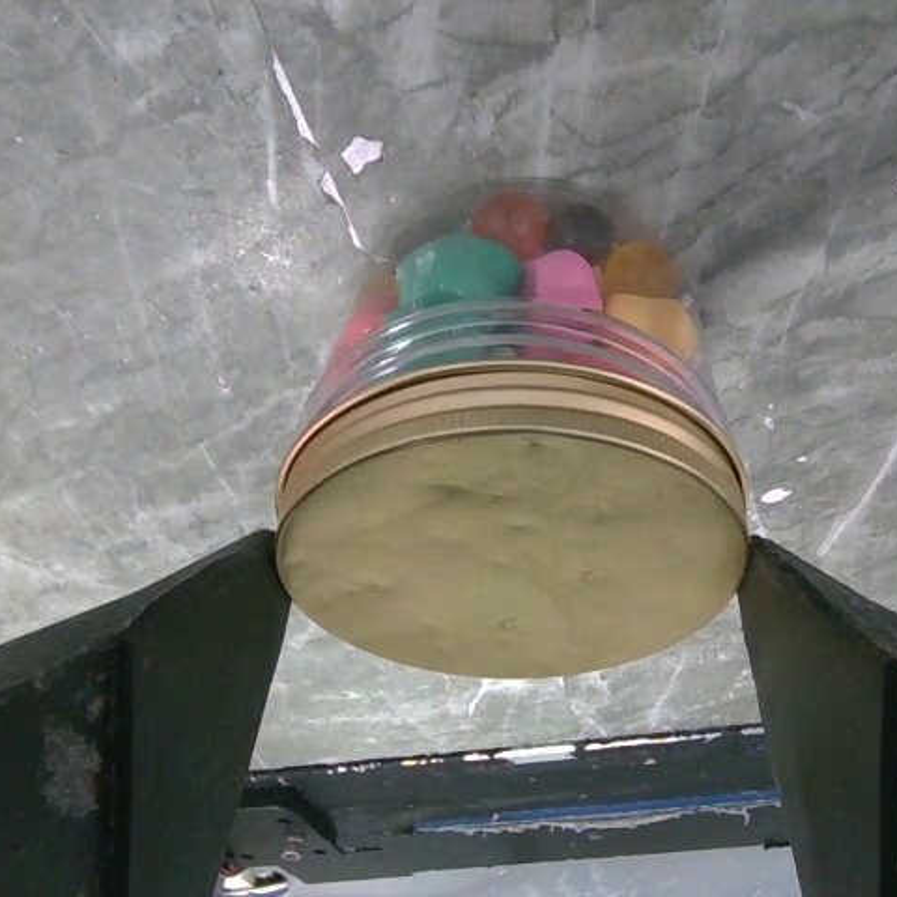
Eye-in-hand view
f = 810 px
the gold lid @ (511, 496)_width = 7 centimeters
the gold lid @ (511, 496) observed depth = 12 centimeters
